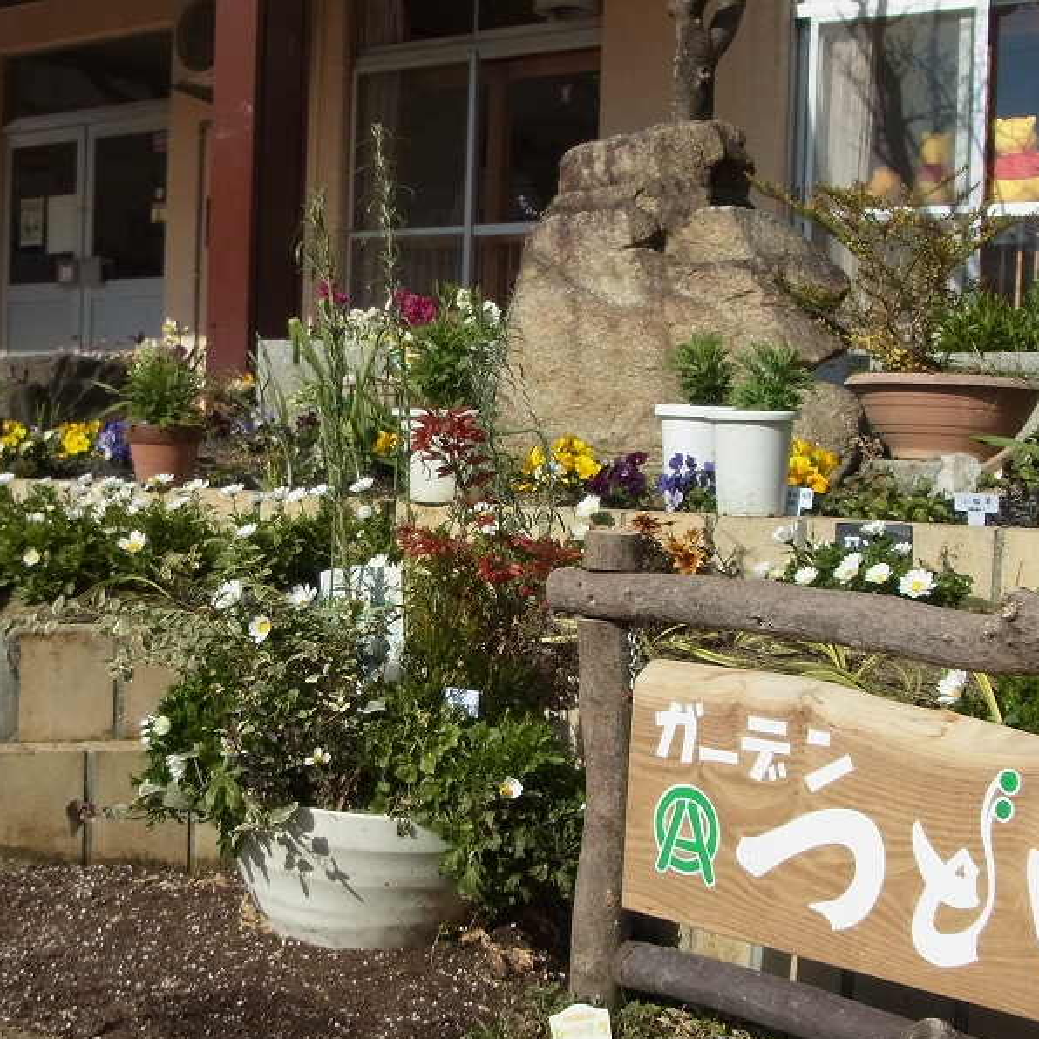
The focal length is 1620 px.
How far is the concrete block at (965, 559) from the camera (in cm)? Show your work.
Endpoints: (913, 555), (994, 555)
Real size ≈ 20.8 cm
Size in pixels = 994 − 913 = 81 px
Distance from the camera = focal length × real size ÷ size in pixels = 1620 × 20.8 ÷ 81 = 416.0 cm
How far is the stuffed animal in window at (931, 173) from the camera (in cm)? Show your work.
Endpoints: (933, 132), (932, 205)
Real size ≈ 33.2 cm
Size in pixels = √((933 − 932)² + (205 − 132)²) = 73 px
Distance from the camera = focal length × real size ÷ size in pixels = 1620 × 33.2 ÷ 73 = 736.8 cm
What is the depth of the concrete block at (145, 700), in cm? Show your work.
Endpoints: (162, 665), (116, 737)
Real size ≈ 22.1 cm
Size in pixels = √((162 − 116)² + (737 − 665)²) = 85 px
Distance from the camera = focal length × real size ÷ size in pixels = 1620 × 22.1 ÷ 85 = 421.2 cm
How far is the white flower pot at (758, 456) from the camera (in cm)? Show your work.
Endpoints: (753, 410), (753, 516)
Real size ≈ 29.6 cm
Size in pixels = 516 − 410 = 106 px
Distance from the camera = focal length × real size ÷ size in pixels = 1620 × 29.6 ÷ 106 = 452.4 cm
